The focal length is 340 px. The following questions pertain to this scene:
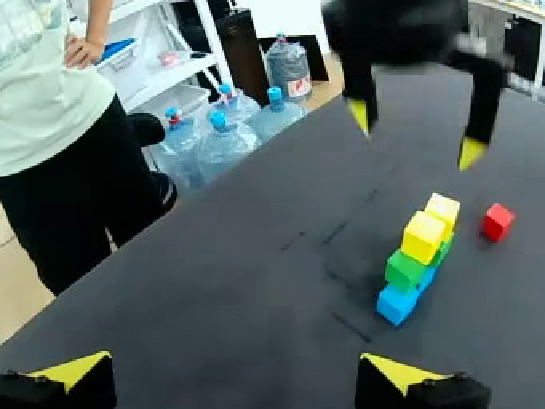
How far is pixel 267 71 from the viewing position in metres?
2.07

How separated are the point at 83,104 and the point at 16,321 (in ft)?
4.64

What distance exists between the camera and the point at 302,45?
206.0cm

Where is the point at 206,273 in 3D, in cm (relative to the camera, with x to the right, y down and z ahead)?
(-7.8, 8.3, 39.3)

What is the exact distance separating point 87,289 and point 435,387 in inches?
17.88

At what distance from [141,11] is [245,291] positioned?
1857 mm

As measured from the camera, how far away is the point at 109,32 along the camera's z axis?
4.938 feet

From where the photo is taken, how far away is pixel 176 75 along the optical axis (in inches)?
58.52

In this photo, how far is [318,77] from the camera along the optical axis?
7.421 feet

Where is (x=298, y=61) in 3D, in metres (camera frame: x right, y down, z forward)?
(0.177, -0.901, 1.986)

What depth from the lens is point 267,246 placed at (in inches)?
16.04

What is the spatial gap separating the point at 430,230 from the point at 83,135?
0.61 m

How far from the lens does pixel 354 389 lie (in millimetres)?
268

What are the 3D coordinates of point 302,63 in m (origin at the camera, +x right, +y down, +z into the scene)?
(0.209, -0.903, 2.015)

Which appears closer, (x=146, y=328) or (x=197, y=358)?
(x=197, y=358)

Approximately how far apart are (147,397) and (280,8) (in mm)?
2525

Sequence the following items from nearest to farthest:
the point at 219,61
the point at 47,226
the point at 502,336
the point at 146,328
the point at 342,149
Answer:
the point at 502,336 → the point at 146,328 → the point at 342,149 → the point at 47,226 → the point at 219,61

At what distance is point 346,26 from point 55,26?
22.05 inches

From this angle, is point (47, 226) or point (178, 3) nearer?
point (47, 226)

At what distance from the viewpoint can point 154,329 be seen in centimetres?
34.6

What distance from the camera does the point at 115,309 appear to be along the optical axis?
37.5cm

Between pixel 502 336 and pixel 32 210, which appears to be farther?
pixel 32 210

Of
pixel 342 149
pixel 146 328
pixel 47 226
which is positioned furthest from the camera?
pixel 47 226
